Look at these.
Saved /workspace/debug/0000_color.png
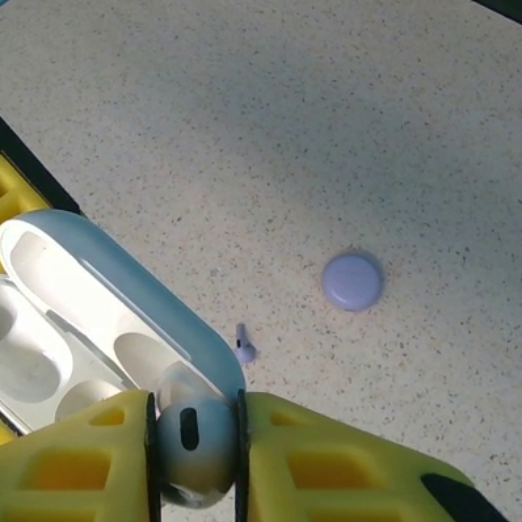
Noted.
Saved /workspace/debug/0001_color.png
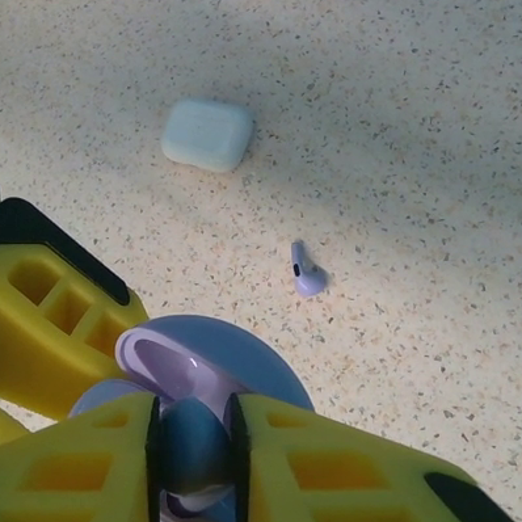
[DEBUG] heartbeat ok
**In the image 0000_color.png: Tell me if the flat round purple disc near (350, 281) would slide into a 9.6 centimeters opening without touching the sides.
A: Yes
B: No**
A

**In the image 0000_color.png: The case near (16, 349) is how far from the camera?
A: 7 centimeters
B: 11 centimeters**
B

